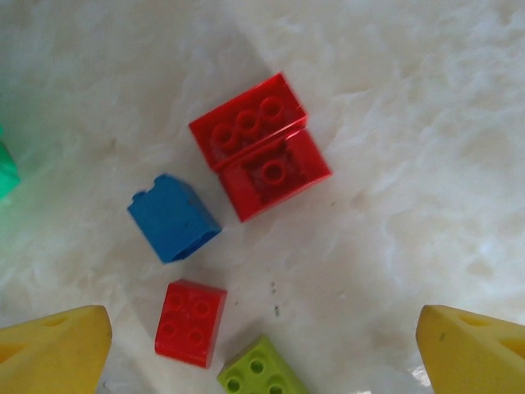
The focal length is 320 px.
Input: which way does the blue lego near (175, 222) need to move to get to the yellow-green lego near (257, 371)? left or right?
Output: right
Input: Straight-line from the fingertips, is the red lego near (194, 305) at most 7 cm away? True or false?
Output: false
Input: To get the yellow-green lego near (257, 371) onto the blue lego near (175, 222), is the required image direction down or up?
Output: up
